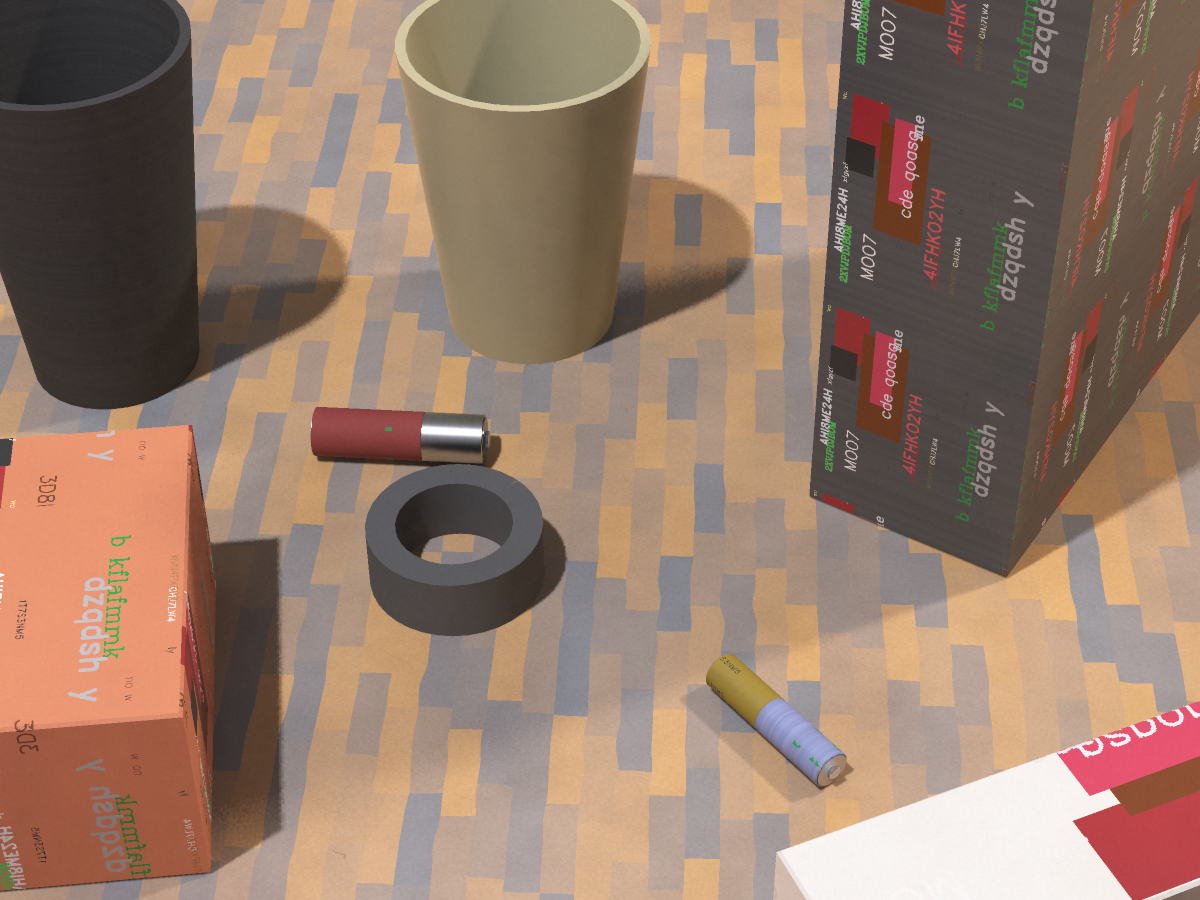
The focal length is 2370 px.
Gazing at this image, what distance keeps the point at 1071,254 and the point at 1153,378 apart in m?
0.138

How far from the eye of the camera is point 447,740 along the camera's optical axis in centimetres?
60.9

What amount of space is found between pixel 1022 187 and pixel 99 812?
0.266 metres

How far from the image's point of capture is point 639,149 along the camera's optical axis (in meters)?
0.811

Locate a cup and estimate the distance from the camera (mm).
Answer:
(526, 165), 665 mm

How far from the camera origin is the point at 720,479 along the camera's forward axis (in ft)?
2.244

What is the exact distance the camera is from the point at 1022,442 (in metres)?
0.620

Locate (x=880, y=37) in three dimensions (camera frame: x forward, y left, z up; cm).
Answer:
(57.1, -6.8, 9.9)

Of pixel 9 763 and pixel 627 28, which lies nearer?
pixel 9 763

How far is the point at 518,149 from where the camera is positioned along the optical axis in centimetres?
66.0

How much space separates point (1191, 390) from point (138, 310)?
31.3 centimetres

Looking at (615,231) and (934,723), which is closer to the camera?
(934,723)

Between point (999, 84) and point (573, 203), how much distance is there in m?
0.158

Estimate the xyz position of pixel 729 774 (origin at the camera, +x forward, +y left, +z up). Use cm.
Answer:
(60.0, -3.3, -8.2)

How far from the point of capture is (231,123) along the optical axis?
2.703 feet

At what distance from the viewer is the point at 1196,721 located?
563 mm

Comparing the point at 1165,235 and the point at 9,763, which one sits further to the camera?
the point at 1165,235

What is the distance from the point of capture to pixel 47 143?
2.081 feet
